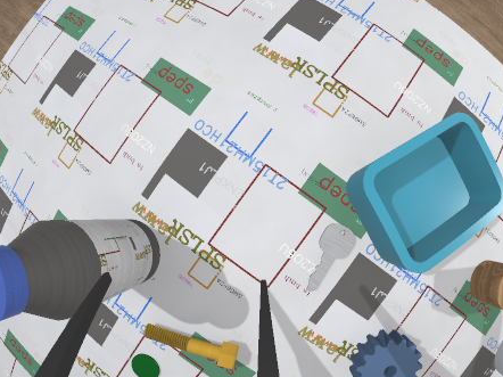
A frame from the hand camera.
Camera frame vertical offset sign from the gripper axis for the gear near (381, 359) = down
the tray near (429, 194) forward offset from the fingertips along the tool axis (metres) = 0.105
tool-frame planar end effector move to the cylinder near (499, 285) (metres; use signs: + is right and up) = 0.200, -0.057
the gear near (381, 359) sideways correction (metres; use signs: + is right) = 0.113
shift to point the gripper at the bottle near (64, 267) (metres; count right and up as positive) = -0.055, 0.002
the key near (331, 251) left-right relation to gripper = right
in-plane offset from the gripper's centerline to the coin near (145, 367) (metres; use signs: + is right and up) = -0.069, -0.140
